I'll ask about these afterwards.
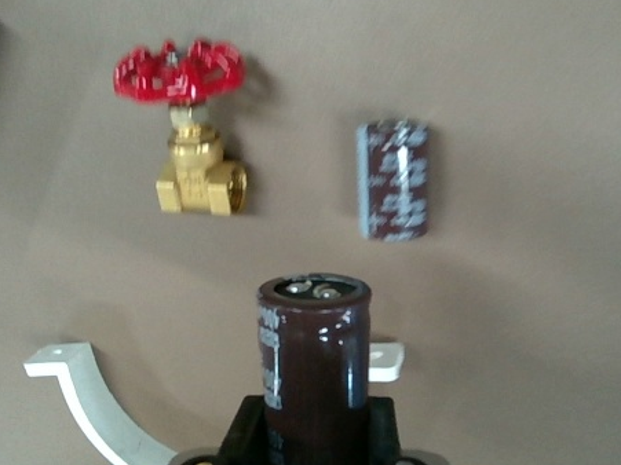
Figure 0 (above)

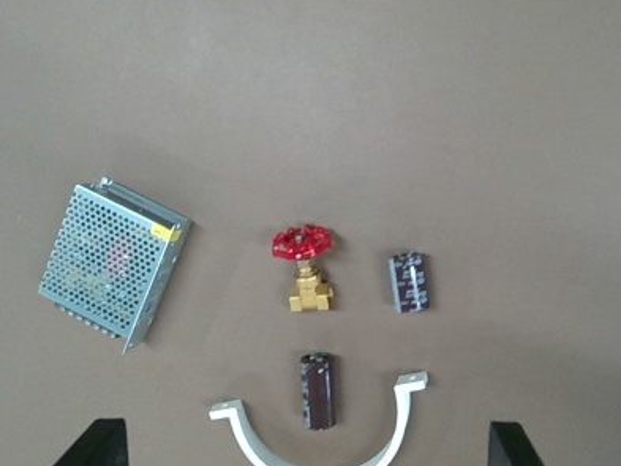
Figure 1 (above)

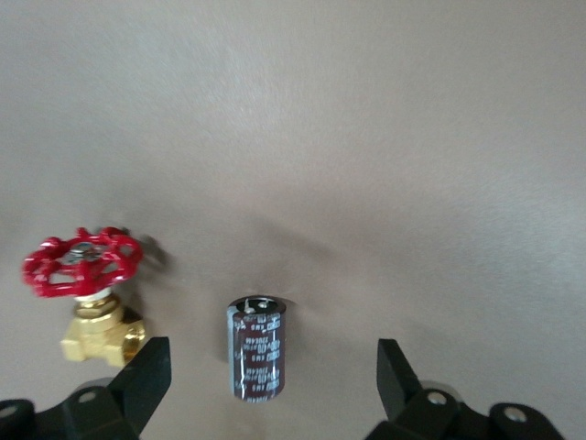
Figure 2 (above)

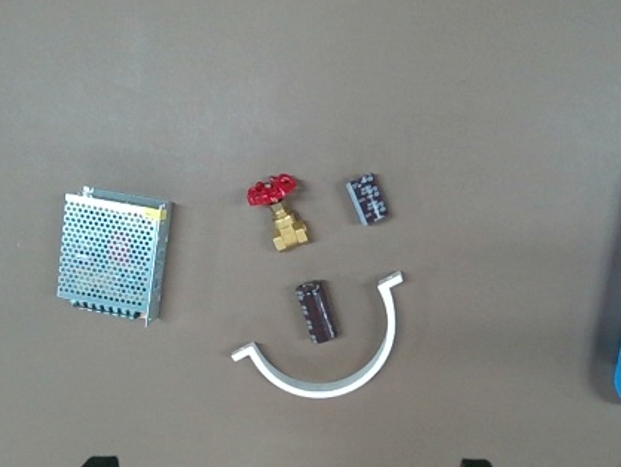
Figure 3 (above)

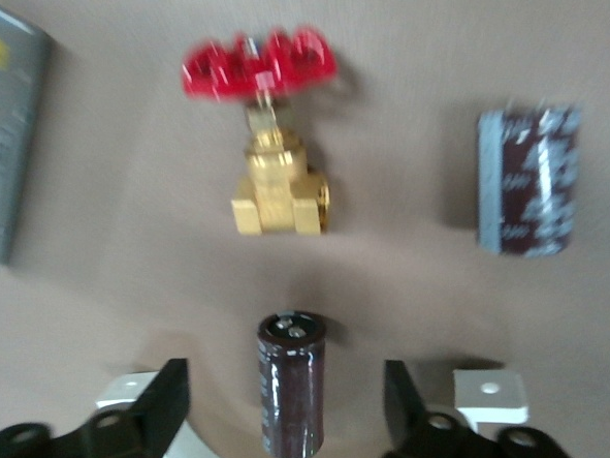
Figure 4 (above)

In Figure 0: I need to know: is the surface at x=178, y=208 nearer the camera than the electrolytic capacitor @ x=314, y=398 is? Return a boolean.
false
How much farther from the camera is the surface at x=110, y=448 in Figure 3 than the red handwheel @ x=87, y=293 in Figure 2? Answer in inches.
19.6 in
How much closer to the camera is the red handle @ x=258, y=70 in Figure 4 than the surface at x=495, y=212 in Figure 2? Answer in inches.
2.3 in
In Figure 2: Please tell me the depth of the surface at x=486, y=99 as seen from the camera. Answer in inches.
6.6 in
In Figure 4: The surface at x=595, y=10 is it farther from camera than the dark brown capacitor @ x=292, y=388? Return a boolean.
false
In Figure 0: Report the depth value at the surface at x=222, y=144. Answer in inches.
10.0 in
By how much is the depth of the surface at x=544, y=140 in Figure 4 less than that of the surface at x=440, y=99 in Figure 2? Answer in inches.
2.0 in
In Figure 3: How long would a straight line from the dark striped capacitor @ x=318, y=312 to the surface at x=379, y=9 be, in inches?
12.2 in
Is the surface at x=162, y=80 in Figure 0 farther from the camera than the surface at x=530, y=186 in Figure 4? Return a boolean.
true
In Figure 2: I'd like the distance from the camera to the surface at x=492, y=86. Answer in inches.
6.6 in
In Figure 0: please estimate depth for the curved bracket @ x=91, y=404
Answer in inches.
11.8 in
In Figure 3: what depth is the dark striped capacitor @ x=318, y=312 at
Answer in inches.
23.5 in
